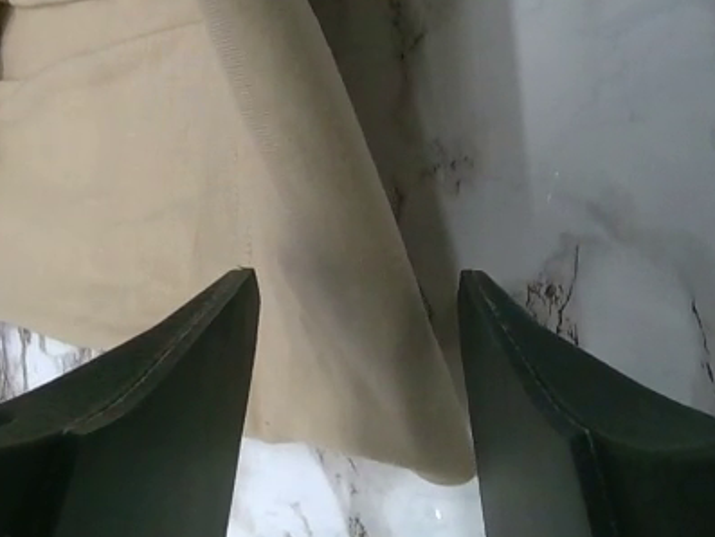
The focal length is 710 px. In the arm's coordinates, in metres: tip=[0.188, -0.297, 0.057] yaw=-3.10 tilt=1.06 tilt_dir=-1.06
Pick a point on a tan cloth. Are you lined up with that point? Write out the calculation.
Tan cloth: at (128, 161)
Going straight down, the gripper lands at: (370, 284)
Error right in the picture ≈ -0.139 m
Error up in the picture ≈ 0.034 m
Picture right, in the arm's axes = (cos(yaw), sin(yaw)) = (cos(-3.10), sin(-3.10)) = (-0.999, -0.042)
Picture up, in the arm's axes = (-sin(yaw), cos(yaw)) = (0.042, -0.999)
Move = error right * picture right + error up * picture up = -0.139 * (-0.999, -0.042) + 0.034 * (0.042, -0.999) = (0.140, -0.028) m
New position = tip + move = (0.188, -0.297) + (0.140, -0.028) = (0.328, -0.325) m
Distance to move = sqrt(0.140^2 + (-0.028)^2) = 0.143 m
Lined up (within 0.02 m)? 0.143 >= 0.02, so no
